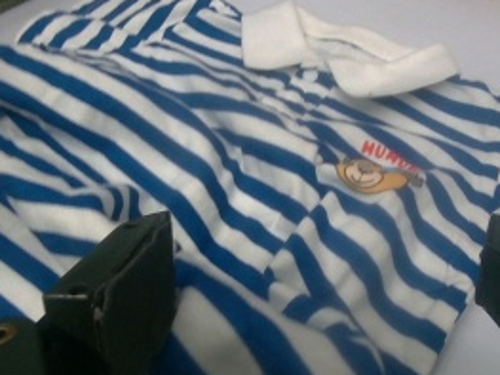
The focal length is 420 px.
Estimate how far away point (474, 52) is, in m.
0.27
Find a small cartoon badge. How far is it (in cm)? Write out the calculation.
Pixel: (367, 177)
Endpoints: (338, 174), (423, 182)
Span in the image = √((423 - 338)² + (182 - 174)²) = 85 px
True span ≈ 3.9 cm
Depth = focal length × true span / span in the image = 420 × 3.9 / 85 = 19.3 cm
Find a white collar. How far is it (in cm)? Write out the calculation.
Pixel: (379, 69)
Endpoints: (241, 26), (439, 81)
Span in the image = √((439 - 241)² + (81 - 26)²) = 205 px
True span ≈ 12.7 cm
Depth = focal length × true span / span in the image = 420 × 12.7 / 205 = 26.0 cm
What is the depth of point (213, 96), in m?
0.22
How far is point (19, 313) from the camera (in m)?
0.15
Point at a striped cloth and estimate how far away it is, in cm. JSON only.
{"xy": [331, 176], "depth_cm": 18.9}
